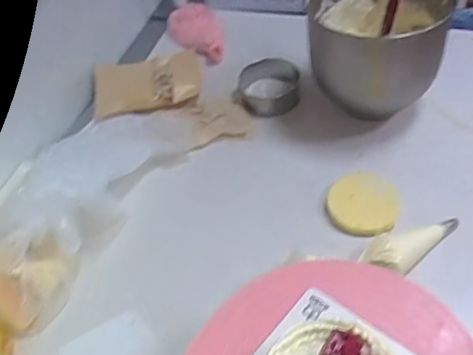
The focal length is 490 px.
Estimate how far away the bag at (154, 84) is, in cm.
94.5
